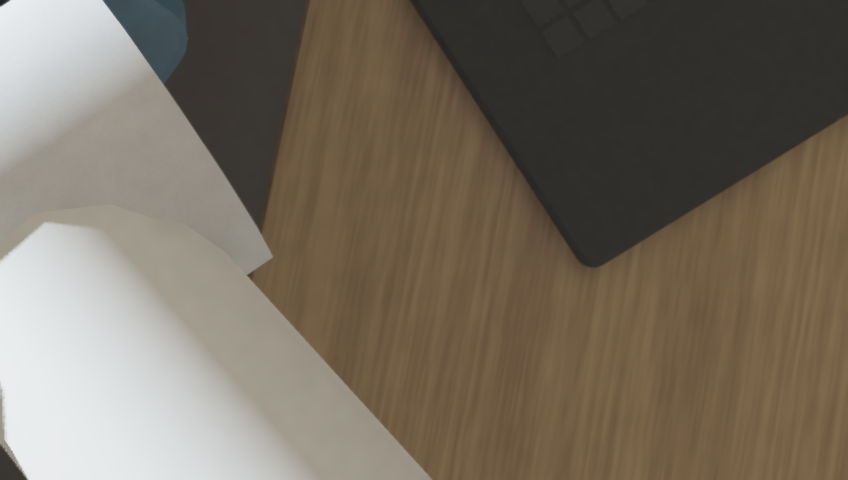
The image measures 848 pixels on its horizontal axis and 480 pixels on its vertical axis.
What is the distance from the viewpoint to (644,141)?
3.180 feet

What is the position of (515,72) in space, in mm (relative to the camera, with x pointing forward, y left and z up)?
(976, -46, 84)

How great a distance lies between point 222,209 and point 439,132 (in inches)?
22.86

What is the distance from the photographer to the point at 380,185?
977mm

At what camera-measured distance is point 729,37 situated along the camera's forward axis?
38.59 inches

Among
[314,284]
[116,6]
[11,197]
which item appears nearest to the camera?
[11,197]

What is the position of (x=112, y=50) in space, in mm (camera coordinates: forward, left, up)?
(397, 64, 39)

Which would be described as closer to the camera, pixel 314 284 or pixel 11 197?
pixel 11 197

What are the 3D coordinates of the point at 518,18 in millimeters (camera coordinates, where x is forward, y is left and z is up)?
(982, -48, 112)

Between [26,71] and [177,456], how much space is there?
0.09m

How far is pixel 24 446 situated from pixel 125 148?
0.06 m

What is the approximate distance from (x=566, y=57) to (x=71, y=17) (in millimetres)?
594

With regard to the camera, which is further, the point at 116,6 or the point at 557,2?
the point at 557,2

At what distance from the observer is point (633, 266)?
3.179 feet

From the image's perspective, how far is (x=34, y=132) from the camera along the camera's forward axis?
1.291 feet

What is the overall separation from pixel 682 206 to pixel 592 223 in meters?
0.05

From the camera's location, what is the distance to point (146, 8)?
21.02 inches

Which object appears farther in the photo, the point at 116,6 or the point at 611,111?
the point at 611,111

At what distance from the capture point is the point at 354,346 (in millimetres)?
960

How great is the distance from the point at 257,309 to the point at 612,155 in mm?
596

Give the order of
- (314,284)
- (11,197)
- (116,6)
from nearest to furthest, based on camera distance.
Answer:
(11,197), (116,6), (314,284)

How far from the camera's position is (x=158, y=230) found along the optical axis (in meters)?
0.40

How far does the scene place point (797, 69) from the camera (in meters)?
0.98
